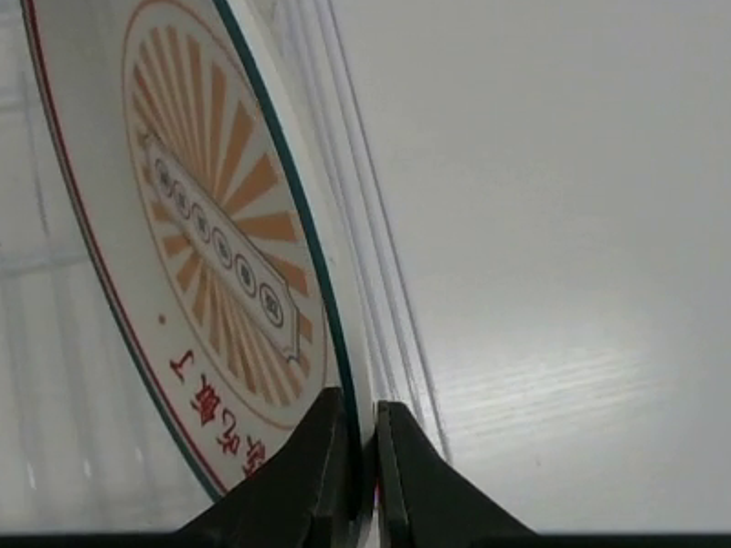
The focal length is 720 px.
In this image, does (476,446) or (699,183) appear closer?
(476,446)

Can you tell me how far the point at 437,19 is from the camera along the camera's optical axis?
498 millimetres

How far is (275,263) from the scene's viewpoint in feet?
0.558

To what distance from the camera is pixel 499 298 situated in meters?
0.450

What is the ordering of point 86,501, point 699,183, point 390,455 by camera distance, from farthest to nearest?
point 699,183 > point 86,501 > point 390,455

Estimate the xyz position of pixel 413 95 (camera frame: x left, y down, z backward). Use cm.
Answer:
(-3.2, -11.8, -48.3)

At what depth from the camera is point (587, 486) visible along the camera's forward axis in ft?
1.388

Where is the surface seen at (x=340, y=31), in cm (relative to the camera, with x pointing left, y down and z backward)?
(1.7, -16.3, -49.3)

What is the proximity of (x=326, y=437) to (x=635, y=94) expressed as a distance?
1.450ft

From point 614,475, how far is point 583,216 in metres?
0.164

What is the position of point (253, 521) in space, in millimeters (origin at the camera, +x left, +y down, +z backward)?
(13, 29, -83)

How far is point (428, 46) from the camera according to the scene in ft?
1.616

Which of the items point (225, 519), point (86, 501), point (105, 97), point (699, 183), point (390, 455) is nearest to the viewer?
point (225, 519)

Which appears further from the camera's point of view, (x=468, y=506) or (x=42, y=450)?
(x=42, y=450)

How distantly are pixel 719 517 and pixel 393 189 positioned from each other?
0.930 feet

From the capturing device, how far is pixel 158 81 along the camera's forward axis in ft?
0.638

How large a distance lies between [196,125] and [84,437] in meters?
0.300

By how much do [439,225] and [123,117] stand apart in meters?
0.270

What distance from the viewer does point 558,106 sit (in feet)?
1.589

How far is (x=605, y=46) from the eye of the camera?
498 millimetres

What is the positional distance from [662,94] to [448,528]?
476mm

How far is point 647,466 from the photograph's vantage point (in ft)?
1.400

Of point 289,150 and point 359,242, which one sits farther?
point 359,242
